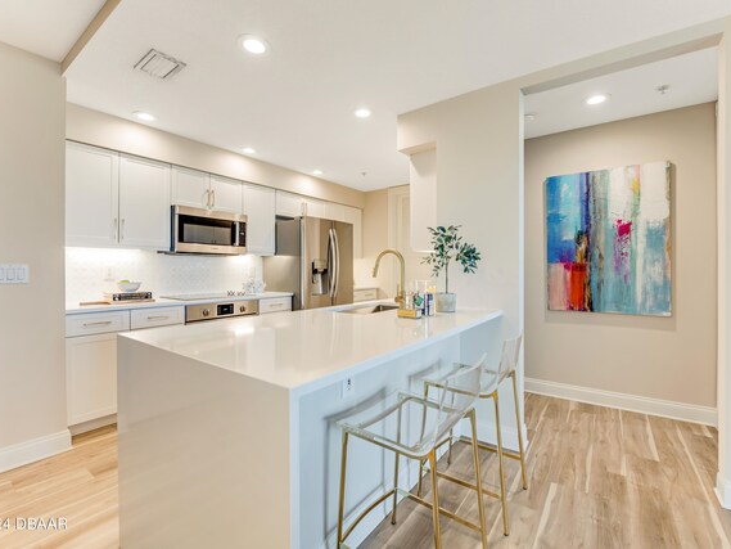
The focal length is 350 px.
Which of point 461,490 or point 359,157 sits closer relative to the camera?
point 461,490

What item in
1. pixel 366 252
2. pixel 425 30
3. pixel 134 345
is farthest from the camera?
pixel 366 252

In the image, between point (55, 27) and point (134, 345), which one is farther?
point (55, 27)

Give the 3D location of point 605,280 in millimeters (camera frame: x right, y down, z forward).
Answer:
(2098, 56, 3033)

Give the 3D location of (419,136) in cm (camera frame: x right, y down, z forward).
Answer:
(44, -110, 283)

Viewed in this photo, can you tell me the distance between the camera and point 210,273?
163 inches

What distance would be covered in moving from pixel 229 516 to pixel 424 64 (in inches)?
97.0

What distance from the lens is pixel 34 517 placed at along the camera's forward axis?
70.7 inches

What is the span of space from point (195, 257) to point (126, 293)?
3.00ft

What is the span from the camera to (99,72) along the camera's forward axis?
2391 millimetres

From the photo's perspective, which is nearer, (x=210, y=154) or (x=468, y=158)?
(x=468, y=158)

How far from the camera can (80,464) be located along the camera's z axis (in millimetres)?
2291

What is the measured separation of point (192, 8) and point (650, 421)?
4.12 metres

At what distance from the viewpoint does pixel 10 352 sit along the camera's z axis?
2288mm

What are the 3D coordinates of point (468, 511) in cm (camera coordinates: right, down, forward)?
(51, 118, 175)

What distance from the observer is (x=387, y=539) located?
1587 millimetres

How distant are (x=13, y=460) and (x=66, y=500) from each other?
681 mm

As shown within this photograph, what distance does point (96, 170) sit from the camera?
299 centimetres

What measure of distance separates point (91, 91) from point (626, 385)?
4830 mm

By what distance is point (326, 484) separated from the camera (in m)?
1.46

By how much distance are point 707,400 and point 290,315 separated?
323 centimetres

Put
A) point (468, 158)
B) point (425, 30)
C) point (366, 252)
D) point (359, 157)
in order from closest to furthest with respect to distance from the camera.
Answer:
point (425, 30)
point (468, 158)
point (359, 157)
point (366, 252)

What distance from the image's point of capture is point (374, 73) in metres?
2.34
